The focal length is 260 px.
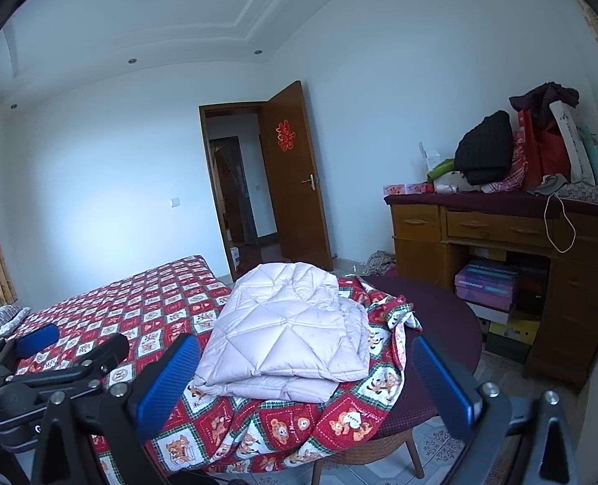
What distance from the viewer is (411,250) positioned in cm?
123.4

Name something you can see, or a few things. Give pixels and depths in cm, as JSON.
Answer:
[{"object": "wooden dresser", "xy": [511, 261], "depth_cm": 100.7}, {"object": "round dark-topped table", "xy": [449, 323], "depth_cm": 48.8}, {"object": "red bear-print bedspread", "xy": [152, 302], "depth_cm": 90.3}]

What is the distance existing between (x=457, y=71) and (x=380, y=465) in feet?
6.531

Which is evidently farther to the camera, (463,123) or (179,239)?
(179,239)

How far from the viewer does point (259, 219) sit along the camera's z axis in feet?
14.818

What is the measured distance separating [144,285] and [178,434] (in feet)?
3.432

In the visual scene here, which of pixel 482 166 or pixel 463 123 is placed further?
pixel 463 123

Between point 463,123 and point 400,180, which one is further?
point 400,180

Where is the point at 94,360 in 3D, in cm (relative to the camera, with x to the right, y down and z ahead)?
(-13.8, 7.4, 11.5)

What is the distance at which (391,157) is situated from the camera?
1.719m

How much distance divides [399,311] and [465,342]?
0.554 ft

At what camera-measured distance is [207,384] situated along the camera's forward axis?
1.261 ft

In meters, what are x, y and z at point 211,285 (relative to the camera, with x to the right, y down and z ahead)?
(-0.352, 0.168, 0.979)

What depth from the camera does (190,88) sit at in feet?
7.646

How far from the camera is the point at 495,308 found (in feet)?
2.940

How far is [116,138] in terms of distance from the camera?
6.488 ft

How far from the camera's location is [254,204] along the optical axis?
14.531 ft

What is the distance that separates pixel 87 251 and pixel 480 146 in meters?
3.102
